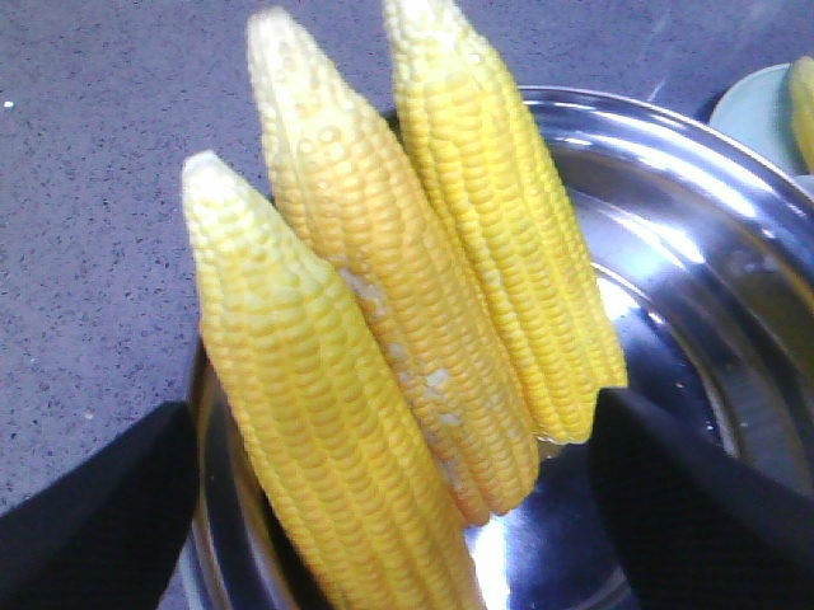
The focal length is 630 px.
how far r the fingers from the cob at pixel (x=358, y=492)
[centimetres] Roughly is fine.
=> I'd put it at 5 centimetres.
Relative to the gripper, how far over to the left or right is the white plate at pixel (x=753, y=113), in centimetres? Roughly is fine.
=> Around 23 centimetres right.
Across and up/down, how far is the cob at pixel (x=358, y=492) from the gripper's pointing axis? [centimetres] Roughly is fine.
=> It's 1 centimetre left and 4 centimetres down in the gripper's frame.
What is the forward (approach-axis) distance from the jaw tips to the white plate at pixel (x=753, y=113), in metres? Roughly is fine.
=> Something like 0.31 metres.
